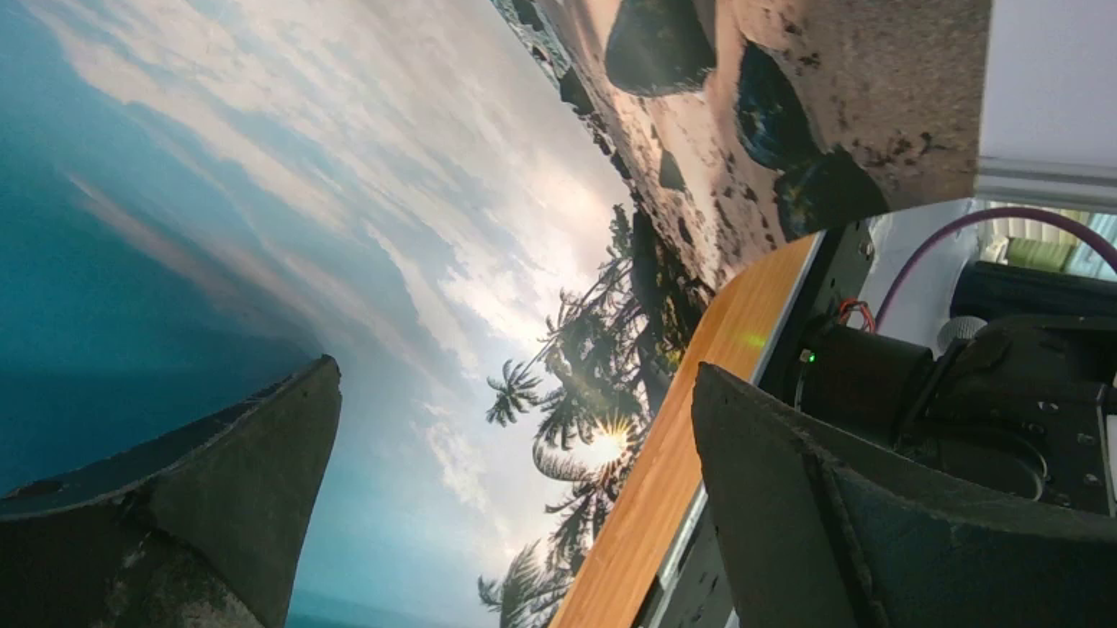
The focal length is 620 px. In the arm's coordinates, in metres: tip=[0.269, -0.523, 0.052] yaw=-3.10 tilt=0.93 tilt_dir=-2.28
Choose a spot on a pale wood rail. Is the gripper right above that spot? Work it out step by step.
Pale wood rail: at (742, 320)
Going straight down, the gripper lands at: (434, 340)
Gap right in the image ≈ 0.189 m
Gap up in the image ≈ -0.032 m (measured parallel to the ground, though from here the point appears above the landing spot)
Image right, in the arm's axes = (cos(yaw), sin(yaw)) = (cos(-3.10), sin(-3.10)) = (-0.999, -0.042)
Image up, in the arm's axes = (-sin(yaw), cos(yaw)) = (0.042, -0.999)
Move = gap right · image right + gap up · image up = 0.189 · (-0.999, -0.042) + (-0.032) · (0.042, -0.999) = (-0.190, 0.024) m
Goal = tip + move = (0.269, -0.523) + (-0.190, 0.024) = (0.079, -0.499) m
Distance to move = √((-0.190)² + 0.024²) = 0.192 m
Lined up (within 0.02 m)? 0.192 ≥ 0.02, so no
